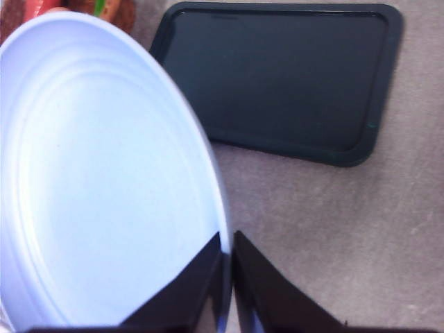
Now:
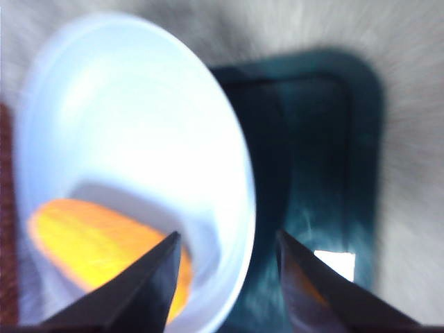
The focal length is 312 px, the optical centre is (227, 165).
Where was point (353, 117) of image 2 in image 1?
[395, 35]
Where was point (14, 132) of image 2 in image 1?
[136, 25]
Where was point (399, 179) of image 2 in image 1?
[413, 63]
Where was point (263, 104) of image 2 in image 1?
[348, 24]
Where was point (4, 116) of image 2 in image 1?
[134, 13]
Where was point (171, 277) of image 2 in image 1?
on the gripper
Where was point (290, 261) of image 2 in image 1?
on the gripper
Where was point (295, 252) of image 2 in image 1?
on the gripper
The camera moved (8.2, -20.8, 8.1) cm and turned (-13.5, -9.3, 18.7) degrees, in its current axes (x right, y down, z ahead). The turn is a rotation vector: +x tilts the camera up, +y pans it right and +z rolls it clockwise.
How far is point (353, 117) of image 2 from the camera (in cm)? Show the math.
Same point in image 1: (395, 35)
Lens distortion: small
With the camera's turn undone = (395, 35) rotated by (13.5, 9.3, -18.7) degrees = (423, -158)
Shift in y = -158 - 117 = -275 px
Pixels from centre = -158 - 165 = -323 px
Depth = (focal length * move down - pixels from centre * move ahead) / shift = (312 * (-20.8) - (-323) * 8.1) / (-275) = (-6489.6 - (-2616.3)) / (-275) = -3873.3 / (-275) = 14.1 cm
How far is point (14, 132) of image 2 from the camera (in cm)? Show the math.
Same point in image 1: (136, 25)
Lens distortion: small
With the camera's turn undone = (136, 25) rotated by (13.5, 9.3, -18.7) degrees = (125, -31)
Shift in y = -31 - 132 = -163 px
Pixels from centre = -31 - 165 = -196 px
Depth = (focal length * move down - pixels from centre * move ahead) / shift = (312 * (-20.8) - (-196) * 8.1) / (-163) = (-6489.6 - (-1587.6)) / (-163) = -4902 / (-163) = 30.1 cm
